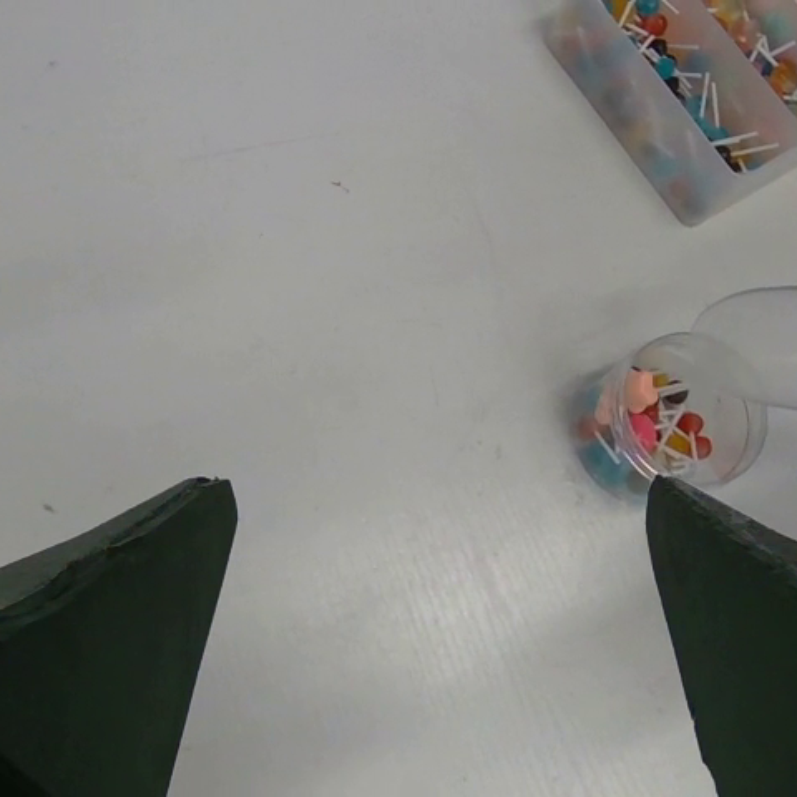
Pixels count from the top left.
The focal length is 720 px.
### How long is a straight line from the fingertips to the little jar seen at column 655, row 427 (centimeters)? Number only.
26.2

